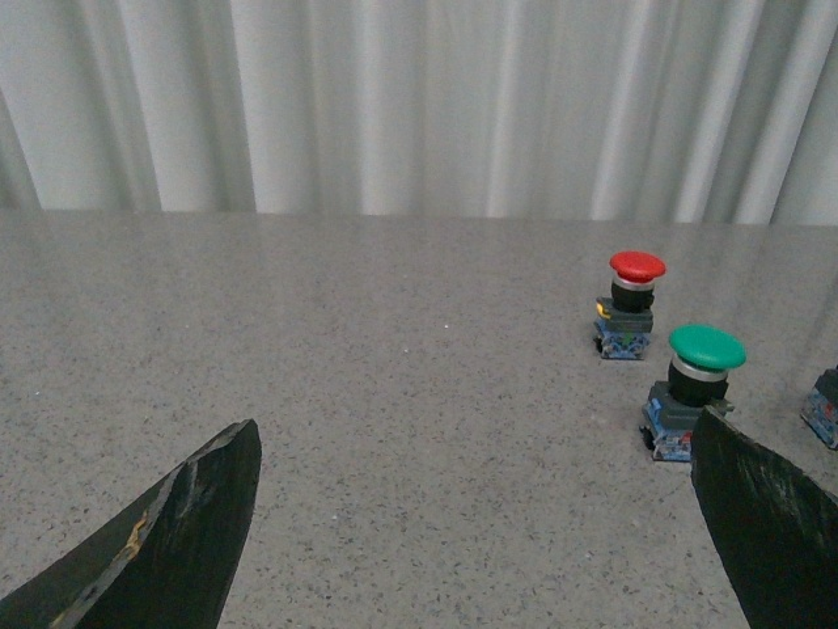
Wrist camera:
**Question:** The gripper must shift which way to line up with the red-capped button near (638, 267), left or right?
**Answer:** right

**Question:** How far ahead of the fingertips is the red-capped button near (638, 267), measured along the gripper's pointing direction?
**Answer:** approximately 25.2 cm

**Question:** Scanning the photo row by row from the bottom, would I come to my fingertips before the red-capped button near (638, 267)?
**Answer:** yes

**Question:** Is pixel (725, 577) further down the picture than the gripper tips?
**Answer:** yes

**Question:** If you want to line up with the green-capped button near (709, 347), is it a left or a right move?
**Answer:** right

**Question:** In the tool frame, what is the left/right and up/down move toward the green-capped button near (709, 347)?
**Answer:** 14.7 cm right, 8.5 cm down

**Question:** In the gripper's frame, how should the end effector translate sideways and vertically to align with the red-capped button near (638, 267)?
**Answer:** 14.2 cm right, 8.1 cm down

